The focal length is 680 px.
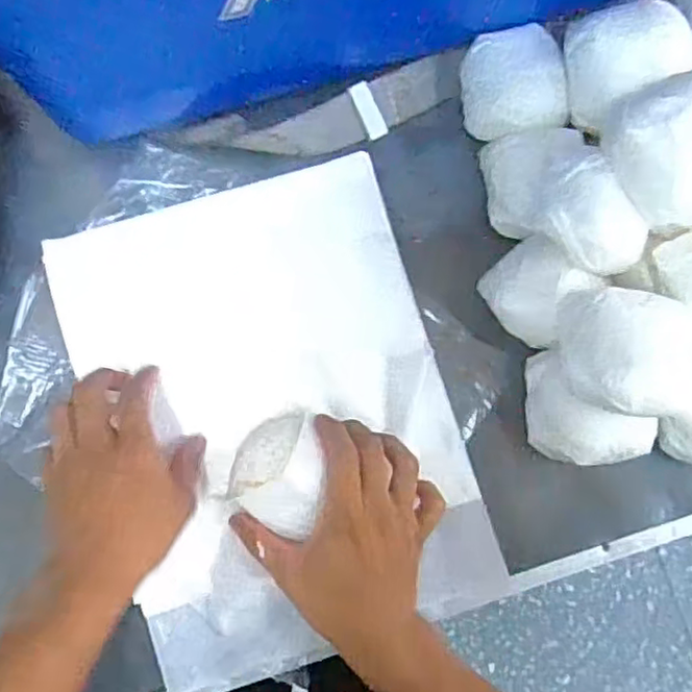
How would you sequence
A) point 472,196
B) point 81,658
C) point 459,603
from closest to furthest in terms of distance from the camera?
1. point 81,658
2. point 459,603
3. point 472,196

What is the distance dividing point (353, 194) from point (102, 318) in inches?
8.06

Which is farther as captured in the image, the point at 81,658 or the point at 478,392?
the point at 478,392

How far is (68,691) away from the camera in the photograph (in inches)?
13.97

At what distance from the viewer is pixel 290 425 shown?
457 millimetres

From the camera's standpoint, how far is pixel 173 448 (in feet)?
1.510

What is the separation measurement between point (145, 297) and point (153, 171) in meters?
0.094

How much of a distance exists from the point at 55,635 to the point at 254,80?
378 millimetres

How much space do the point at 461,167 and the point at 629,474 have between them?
0.850 ft

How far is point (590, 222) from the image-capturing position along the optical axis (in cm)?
43.3

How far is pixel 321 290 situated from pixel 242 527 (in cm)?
17.9

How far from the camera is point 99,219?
0.502 m

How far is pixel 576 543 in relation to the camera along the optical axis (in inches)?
19.30

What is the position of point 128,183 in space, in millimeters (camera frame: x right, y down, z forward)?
(-159, -119, 501)

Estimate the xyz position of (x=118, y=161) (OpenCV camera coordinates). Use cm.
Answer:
(-16.7, -13.5, 50.1)

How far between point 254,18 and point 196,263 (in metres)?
0.176

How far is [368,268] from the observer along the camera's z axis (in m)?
0.505

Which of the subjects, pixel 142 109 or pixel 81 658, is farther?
pixel 142 109

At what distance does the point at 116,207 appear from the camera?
50.6 centimetres

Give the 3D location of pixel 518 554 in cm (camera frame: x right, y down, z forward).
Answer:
(12.4, 15.0, 49.1)

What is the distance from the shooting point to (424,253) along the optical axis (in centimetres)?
51.3

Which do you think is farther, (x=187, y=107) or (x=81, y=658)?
(x=187, y=107)

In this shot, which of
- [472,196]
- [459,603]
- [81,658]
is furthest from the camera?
[472,196]
